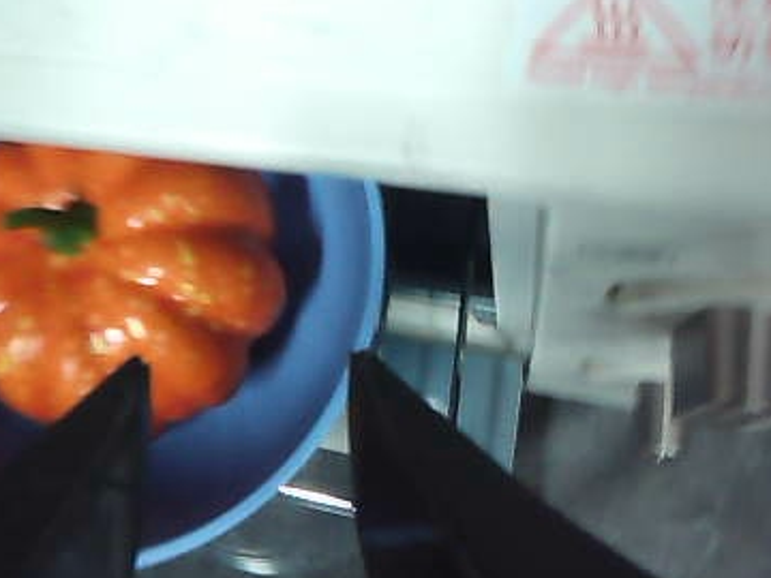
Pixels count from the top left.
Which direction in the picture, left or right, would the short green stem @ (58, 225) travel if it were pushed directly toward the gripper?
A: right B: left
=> A
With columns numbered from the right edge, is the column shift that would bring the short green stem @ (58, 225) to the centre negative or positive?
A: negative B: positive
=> A
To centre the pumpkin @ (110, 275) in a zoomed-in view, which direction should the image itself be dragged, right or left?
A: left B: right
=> B
